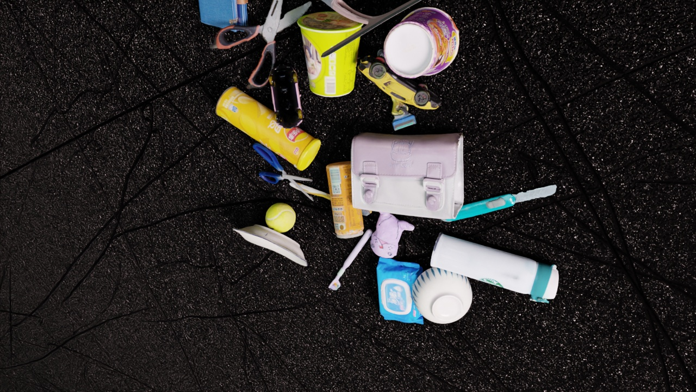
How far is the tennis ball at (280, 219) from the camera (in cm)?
108.6
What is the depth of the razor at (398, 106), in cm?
88.6
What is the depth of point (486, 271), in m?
0.885
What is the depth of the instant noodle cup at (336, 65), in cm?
86.9
